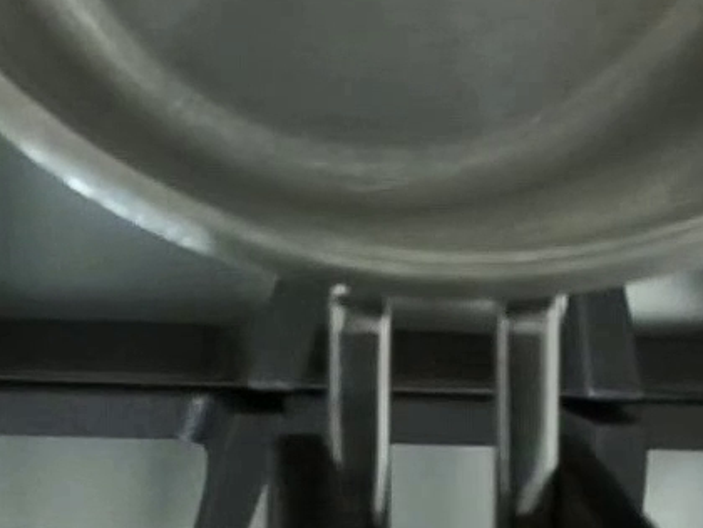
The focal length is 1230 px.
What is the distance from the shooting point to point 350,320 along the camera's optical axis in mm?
151

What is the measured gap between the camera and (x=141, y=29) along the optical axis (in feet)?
0.609

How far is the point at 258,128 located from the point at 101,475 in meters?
0.152

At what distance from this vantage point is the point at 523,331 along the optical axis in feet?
0.509

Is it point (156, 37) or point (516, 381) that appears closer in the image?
point (516, 381)

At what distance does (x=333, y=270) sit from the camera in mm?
147

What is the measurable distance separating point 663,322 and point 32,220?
0.540 ft

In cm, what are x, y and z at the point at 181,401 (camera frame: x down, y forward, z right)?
(3.0, 26.5, -3.7)

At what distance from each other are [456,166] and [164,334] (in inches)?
3.96

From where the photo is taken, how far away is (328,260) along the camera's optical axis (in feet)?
0.482

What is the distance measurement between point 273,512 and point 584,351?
0.132 metres

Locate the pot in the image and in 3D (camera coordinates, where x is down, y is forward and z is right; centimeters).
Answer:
(429, 5), at (-3.8, 19.1, 1.1)

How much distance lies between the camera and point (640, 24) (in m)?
0.194

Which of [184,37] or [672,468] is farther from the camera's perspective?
[672,468]

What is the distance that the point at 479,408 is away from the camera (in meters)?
0.279

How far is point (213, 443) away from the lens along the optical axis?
0.259 meters

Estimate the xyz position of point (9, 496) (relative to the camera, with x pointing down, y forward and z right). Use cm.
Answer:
(6.0, 30.7, -8.9)
